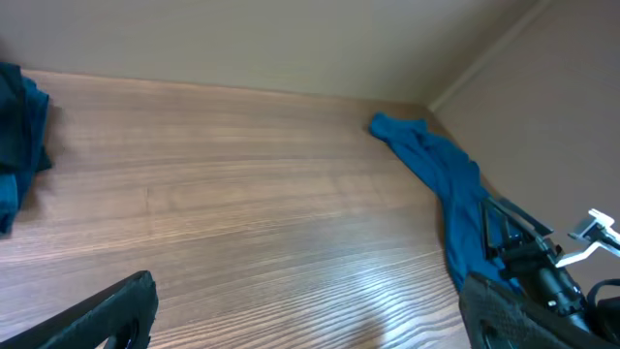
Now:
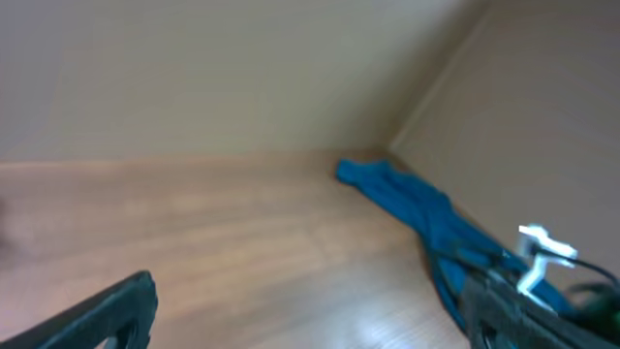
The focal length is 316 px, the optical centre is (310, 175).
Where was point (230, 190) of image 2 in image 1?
[263, 128]
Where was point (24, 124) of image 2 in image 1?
[80, 38]
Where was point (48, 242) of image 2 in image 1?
[100, 153]
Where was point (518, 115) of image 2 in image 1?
[578, 94]
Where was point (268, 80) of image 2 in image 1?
[316, 20]
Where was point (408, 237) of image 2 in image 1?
[428, 200]
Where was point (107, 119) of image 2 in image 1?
[154, 42]
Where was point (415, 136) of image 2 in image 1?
[458, 98]
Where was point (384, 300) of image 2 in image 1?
[391, 254]
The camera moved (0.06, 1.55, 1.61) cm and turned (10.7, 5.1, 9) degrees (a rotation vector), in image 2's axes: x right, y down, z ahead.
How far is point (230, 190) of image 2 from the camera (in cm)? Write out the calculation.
Match in image 1: (263, 128)
Lens distortion: small
With the camera's turn undone = (263, 128) rotated by (-10.7, -5.1, -9) degrees = (232, 197)
Disparity in y = 197 - 190 = 7 px, too small to triangulate
Depth by eye ≈ 67.9 cm
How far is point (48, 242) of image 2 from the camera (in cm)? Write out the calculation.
Match in image 1: (100, 153)
Lens distortion: small
With the camera's turn undone = (100, 153) rotated by (-10.7, -5.1, -9) degrees = (57, 251)
Disparity in x = 57 - 48 = 9 px, too small to triangulate
Depth by eye ≈ 45.1 cm
